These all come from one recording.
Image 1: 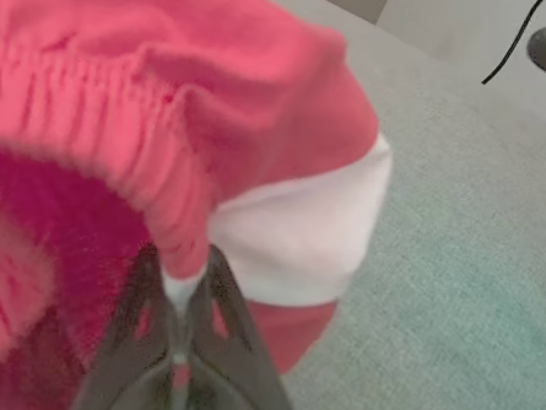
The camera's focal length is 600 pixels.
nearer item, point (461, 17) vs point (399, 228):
Point (399, 228)
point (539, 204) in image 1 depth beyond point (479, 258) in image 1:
88 millimetres
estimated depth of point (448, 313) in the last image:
254 millimetres
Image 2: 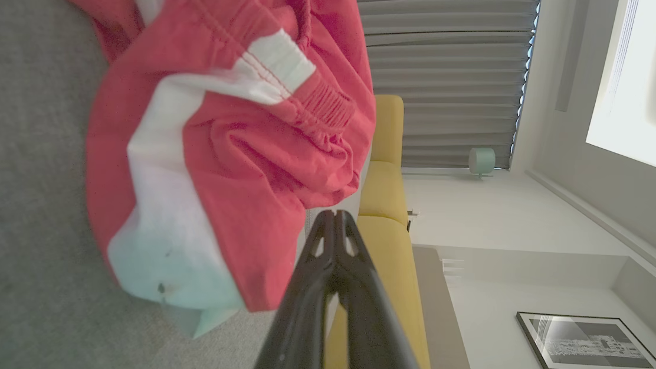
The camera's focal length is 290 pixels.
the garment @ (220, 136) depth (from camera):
109 millimetres
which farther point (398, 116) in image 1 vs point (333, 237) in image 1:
Point (398, 116) in image 1
